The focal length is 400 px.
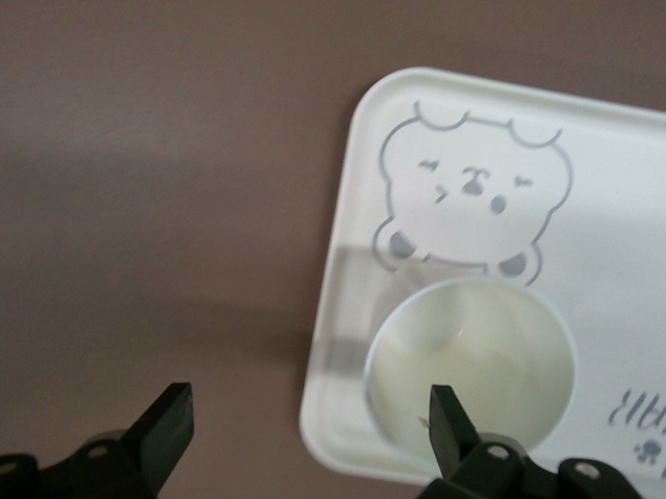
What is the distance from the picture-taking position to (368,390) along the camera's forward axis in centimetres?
16.1

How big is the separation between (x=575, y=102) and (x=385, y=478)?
9.30 inches

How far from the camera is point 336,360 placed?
0.750ft

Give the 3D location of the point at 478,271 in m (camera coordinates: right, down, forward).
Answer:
(0.078, 0.010, 0.222)

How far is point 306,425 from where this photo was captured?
0.227 m

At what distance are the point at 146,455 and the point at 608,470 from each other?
0.403 feet

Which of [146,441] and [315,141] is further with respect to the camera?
[315,141]

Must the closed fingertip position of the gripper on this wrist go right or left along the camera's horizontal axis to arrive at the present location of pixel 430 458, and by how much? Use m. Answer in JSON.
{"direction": "right", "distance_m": 0.046}

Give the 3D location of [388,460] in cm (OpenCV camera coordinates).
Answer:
(3.1, 12.0, 23.4)

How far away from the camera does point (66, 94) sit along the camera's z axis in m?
0.211

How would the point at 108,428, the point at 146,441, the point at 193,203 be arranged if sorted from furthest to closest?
the point at 108,428, the point at 193,203, the point at 146,441

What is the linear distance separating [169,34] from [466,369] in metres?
0.234

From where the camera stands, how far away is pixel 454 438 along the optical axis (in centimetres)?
11.7

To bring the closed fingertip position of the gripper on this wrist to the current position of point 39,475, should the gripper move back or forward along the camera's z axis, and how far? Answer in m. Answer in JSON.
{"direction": "back", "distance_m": 0.061}

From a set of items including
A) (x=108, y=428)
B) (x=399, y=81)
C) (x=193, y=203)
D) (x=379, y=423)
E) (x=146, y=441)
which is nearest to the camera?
(x=146, y=441)

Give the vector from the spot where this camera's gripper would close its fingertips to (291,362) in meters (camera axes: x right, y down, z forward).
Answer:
(-0.015, 0.000, 0.069)

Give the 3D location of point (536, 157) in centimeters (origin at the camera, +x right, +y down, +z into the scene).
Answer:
(10.6, -5.1, 21.2)

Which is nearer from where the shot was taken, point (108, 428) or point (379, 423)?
point (379, 423)

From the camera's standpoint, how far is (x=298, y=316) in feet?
0.751

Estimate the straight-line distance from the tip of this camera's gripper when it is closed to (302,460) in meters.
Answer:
0.101

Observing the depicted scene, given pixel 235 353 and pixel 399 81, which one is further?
pixel 235 353

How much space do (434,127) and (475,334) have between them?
0.371 ft

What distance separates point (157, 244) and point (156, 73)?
3.57 inches

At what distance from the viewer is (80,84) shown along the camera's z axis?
210mm

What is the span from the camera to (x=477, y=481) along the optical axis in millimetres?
95

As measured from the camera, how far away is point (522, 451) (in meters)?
0.122

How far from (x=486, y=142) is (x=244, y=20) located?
0.461ft
